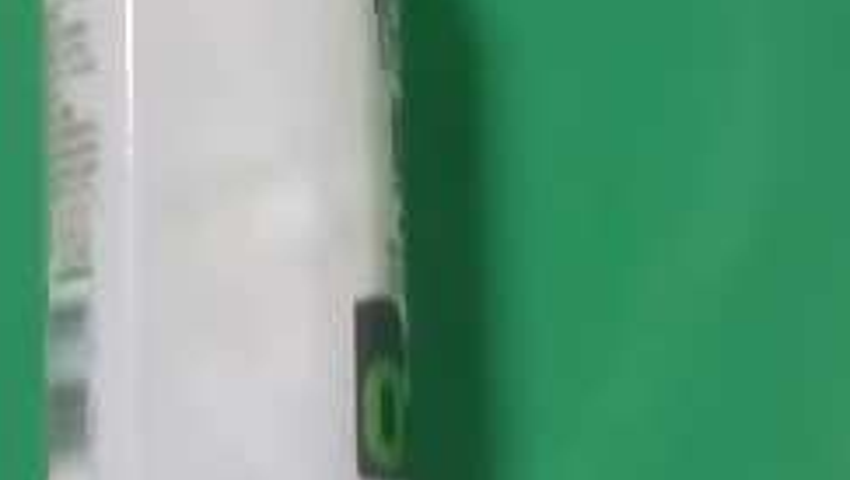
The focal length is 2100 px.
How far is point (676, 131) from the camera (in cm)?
36.2
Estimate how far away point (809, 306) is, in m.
0.36
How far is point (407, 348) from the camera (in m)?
0.32
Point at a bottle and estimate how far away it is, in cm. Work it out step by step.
Position in the image: (229, 383)
Edge pixels: (46, 106), (399, 99)
Apparent span = sqrt((399 - 46)**2 + (106 - 99)**2) = 353 px
Physical span ~ 5.4 cm
Depth = focal length * physical span / apparent span = 2100 * 5.4 / 353 = 32.1 cm
